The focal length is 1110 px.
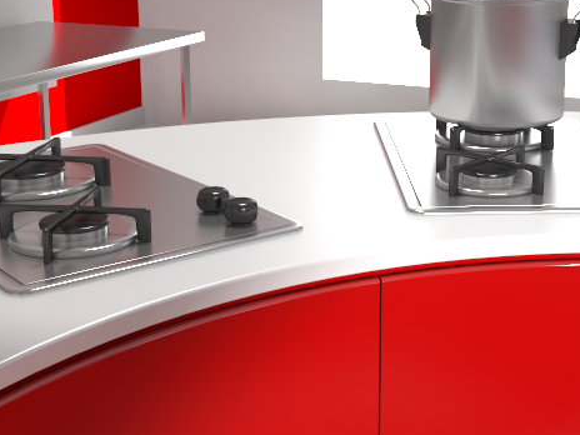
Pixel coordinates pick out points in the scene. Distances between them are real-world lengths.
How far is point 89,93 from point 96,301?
14.7ft

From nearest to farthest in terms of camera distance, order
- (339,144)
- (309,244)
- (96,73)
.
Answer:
(309,244), (339,144), (96,73)

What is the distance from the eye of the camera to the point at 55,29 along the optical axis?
13.4 feet

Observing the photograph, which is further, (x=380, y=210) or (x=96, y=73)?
(x=96, y=73)

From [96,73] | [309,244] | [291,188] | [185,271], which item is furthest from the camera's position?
[96,73]

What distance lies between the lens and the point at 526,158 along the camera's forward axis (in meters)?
1.36

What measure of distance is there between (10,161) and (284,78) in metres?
4.11

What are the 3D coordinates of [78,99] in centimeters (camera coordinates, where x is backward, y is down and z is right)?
(-521, -55, -97)

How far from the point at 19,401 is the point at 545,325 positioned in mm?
525

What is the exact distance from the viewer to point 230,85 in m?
5.47

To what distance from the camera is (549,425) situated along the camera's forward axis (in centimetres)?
114

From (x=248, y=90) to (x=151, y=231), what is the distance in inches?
173

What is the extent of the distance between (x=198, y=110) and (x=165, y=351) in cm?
470

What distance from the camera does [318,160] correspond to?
4.52 feet

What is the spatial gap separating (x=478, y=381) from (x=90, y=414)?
0.40 metres

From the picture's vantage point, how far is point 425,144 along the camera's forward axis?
56.4 inches

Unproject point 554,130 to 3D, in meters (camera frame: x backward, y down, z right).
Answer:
(-1.39, -0.11, 0.34)

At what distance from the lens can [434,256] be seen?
3.50ft

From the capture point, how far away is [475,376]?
1.12m

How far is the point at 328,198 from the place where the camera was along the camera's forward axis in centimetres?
122

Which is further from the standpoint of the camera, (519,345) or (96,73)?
(96,73)

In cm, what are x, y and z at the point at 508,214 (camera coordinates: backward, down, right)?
(-115, 0, 23)

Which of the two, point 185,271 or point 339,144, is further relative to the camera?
point 339,144
